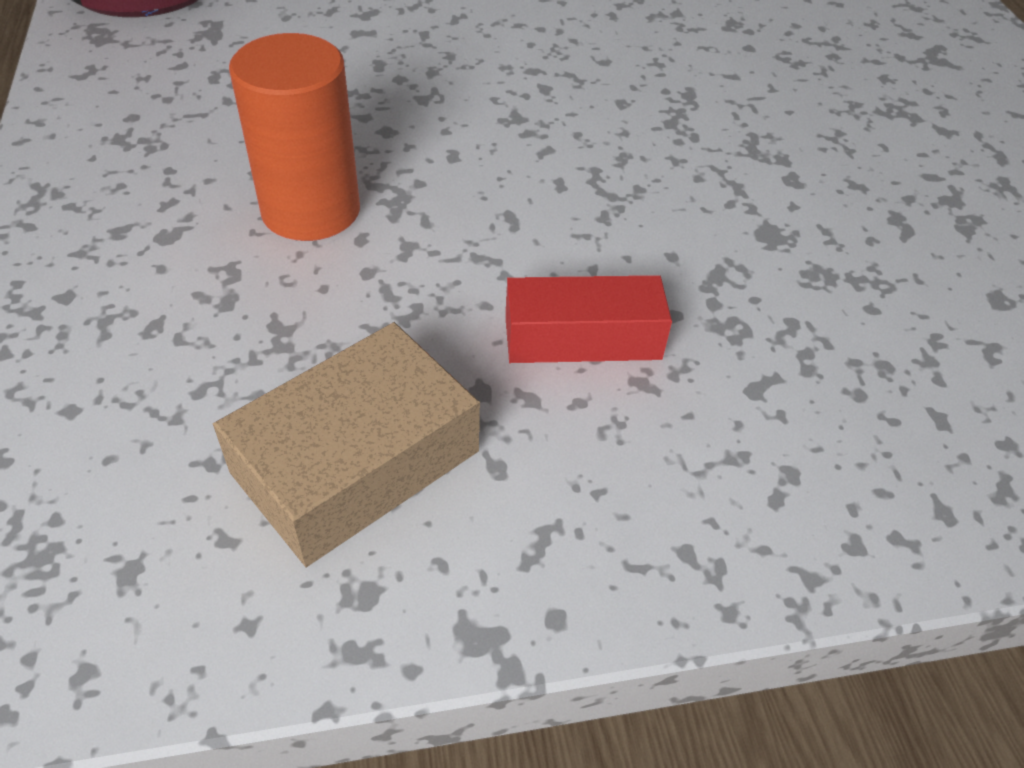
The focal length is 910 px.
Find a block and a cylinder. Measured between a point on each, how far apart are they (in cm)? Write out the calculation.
Block: pixel (586, 318), depth: about 29.7 cm
Cylinder: pixel (297, 134), depth: about 30.8 cm
Difference in the image plane: about 11.6 cm
Depth difference = 30.8 - 29.7 = 1.1 cm
Total distance = sqrt(difference in the image plane^2 + depth difference^2) = sqrt(11.6^2 + 1.1^2) = 11.7 cm
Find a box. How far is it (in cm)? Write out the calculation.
Location: (349, 440)
Edges: (252, 500), (445, 370)
Size in the image = sqrt((445 - 252)^2 + (500 - 370)^2) = 233 px
Physical size: about 6.7 cm
Distance = focal length * physical size / size in the image = 910 * 6.7 / 233 = 26.2 cm
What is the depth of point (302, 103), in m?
0.300
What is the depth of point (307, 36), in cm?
31.8
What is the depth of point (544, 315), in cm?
29.7
